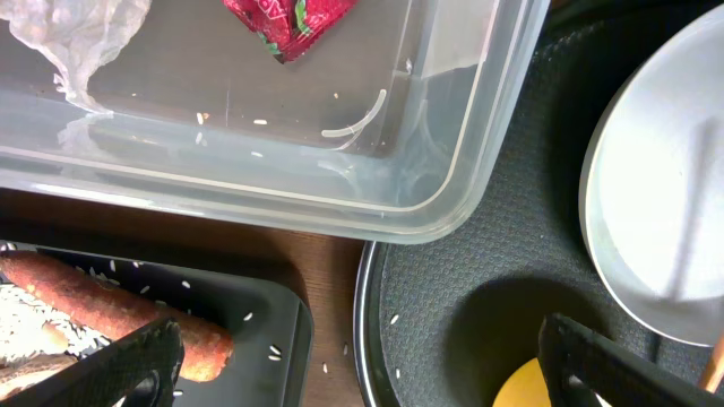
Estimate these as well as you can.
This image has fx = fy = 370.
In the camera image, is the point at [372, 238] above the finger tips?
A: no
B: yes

B: yes

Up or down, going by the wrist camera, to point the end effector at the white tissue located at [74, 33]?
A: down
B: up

B: up

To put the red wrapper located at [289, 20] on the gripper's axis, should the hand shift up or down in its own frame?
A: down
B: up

B: up

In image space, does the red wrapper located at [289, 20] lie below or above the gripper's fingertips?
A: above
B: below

A: above

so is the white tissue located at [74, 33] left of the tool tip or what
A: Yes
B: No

A: Yes

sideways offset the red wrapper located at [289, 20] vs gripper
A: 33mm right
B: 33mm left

B: 33mm left

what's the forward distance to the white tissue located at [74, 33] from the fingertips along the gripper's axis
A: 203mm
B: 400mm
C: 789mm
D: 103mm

D: 103mm

